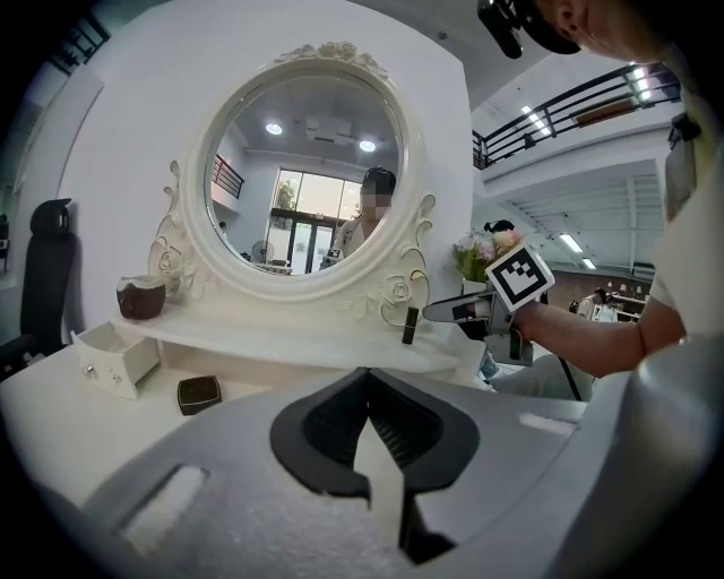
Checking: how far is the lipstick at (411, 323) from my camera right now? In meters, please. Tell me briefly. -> The estimated depth of the lipstick at (411, 323) from the camera is 0.326 meters.
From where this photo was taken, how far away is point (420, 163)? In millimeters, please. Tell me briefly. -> Point (420, 163) has a depth from the camera of 332 millimeters.
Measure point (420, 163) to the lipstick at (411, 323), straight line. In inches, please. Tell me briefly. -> Going straight from point (420, 163) to the lipstick at (411, 323) covers 14.0 inches.
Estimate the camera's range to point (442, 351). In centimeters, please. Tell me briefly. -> From where the picture was taken, point (442, 351) is about 31.8 centimeters away.
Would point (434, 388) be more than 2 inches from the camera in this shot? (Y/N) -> Y
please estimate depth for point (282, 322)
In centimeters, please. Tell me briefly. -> The z-distance from the camera to point (282, 322) is 32.2 centimeters.
